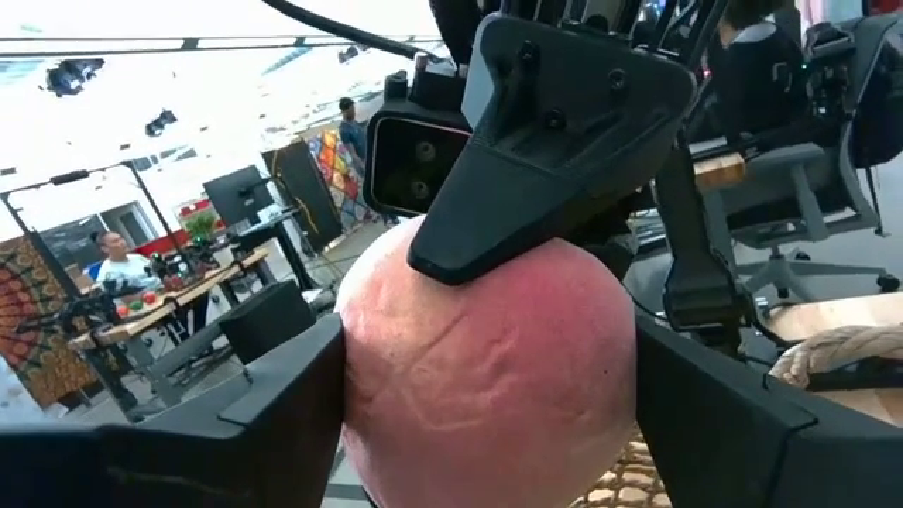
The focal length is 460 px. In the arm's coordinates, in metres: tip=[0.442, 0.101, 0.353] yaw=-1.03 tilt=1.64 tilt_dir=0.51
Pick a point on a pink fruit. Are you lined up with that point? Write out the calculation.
Pink fruit: at (486, 369)
Spot straight below the gripper: (496, 337)
Error right in the picture ≈ -0.002 m
Error up in the picture ≈ -0.025 m
Picture right, in the arm's axes = (cos(yaw), sin(yaw)) = (cos(-1.03), sin(-1.03)) = (0.515, -0.857)
Picture up, in the arm's axes = (-sin(yaw), cos(yaw)) = (0.857, 0.515)
Move = error right × picture right + error up × picture up = -0.002 × (0.515, -0.857) + (-0.025) × (0.857, 0.515) = (-0.022, -0.011) m
New position = tip + move = (0.442, 0.101) + (-0.022, -0.011) = (0.420, 0.090) m
Length of the move = √((-0.022)² + (-0.011)²) = 0.025 m
Lined up (within 0.02 m)? 0.025 ≥ 0.02, so no
